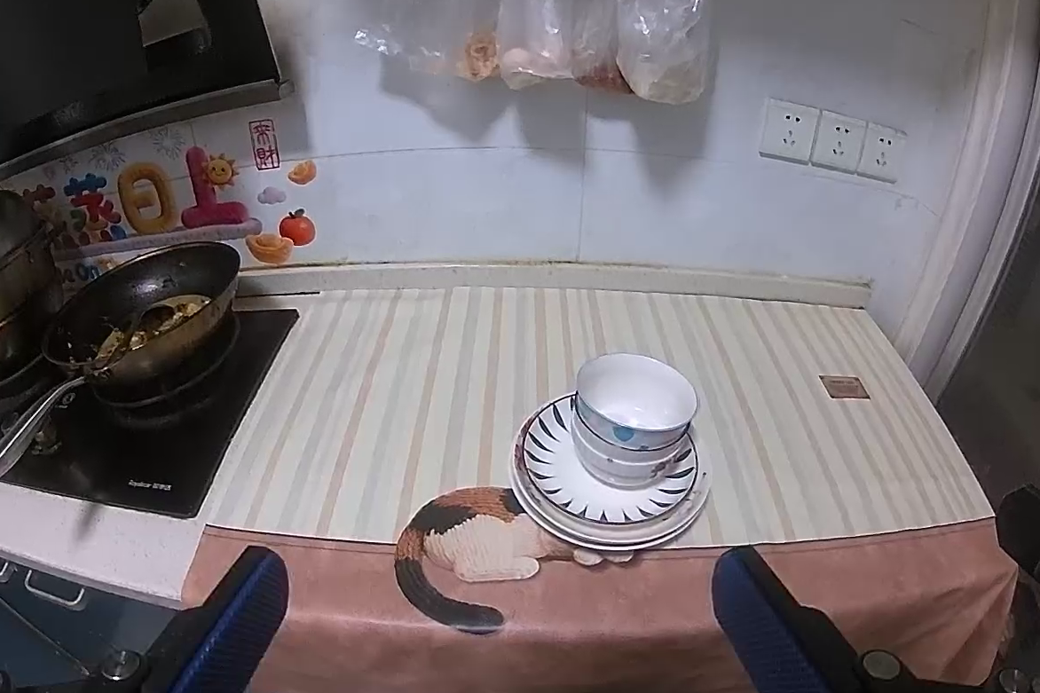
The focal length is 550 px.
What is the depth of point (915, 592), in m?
0.435
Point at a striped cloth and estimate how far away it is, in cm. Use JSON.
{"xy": [397, 397], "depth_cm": 66.9}
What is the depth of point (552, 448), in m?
0.569
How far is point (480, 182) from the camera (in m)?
0.750
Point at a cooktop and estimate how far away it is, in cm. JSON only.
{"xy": [101, 458], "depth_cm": 57.6}
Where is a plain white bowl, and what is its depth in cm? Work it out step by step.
Pixel: (634, 402)
Edges: (576, 389), (694, 415)
Span in pixels = √((694 - 576)² + (415 - 389)²) = 121 px
True span ≈ 11.6 cm
Depth = focal length × true span / span in pixels = 550 × 11.6 / 121 = 52.7 cm
